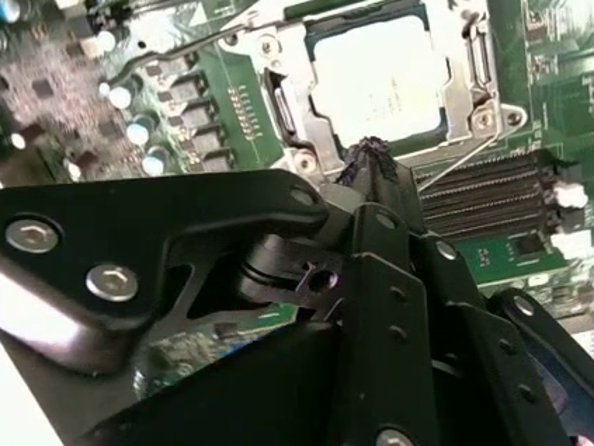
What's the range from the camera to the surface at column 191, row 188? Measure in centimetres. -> 10.4 cm
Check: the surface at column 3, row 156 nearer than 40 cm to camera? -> Yes
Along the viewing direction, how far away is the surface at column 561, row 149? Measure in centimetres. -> 21.3 cm
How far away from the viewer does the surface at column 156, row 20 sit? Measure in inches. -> 7.8 in
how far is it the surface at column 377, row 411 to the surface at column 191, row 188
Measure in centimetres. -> 5.4 cm
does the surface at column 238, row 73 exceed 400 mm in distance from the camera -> No
